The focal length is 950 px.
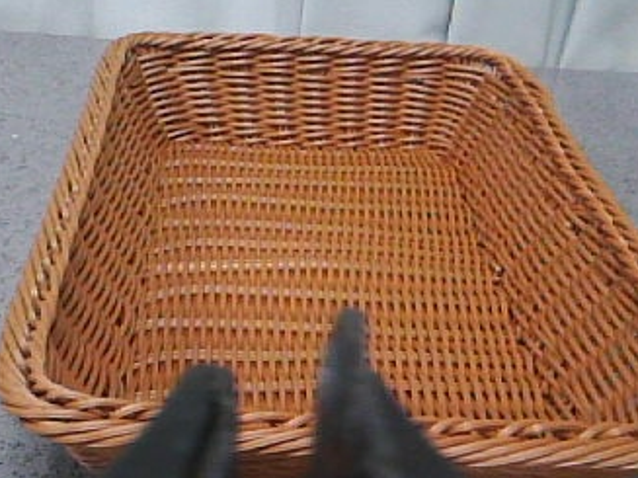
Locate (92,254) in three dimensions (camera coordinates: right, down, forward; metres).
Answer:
(-0.092, 0.006, 0.388)

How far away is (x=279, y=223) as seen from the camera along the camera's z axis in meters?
0.488

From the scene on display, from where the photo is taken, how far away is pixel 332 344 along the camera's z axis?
123 mm

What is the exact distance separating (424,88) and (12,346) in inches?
13.26

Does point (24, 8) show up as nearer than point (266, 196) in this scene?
No

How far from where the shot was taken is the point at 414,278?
0.456 meters

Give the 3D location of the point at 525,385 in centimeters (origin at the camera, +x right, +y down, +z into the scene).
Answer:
(8.5, 6.0, 39.9)

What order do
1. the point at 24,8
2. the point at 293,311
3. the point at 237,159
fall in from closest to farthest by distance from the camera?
1. the point at 293,311
2. the point at 237,159
3. the point at 24,8

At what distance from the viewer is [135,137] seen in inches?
20.01

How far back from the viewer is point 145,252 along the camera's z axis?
0.449 m

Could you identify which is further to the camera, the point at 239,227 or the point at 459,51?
the point at 459,51

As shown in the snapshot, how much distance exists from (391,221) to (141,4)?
32.9 centimetres

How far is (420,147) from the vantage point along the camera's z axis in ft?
1.892

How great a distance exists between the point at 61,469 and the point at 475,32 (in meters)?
0.512

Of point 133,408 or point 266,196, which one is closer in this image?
point 133,408

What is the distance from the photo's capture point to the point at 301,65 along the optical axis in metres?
0.559

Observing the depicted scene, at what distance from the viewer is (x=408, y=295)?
1.461 feet

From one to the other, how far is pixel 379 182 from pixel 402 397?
18.0cm

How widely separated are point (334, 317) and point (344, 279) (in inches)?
1.20

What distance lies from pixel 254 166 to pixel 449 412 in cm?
21.4

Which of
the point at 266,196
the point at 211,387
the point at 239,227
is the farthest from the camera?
the point at 266,196

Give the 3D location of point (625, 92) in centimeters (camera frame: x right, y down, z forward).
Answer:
(23.2, -11.1, 73.1)

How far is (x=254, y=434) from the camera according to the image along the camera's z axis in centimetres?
27.7
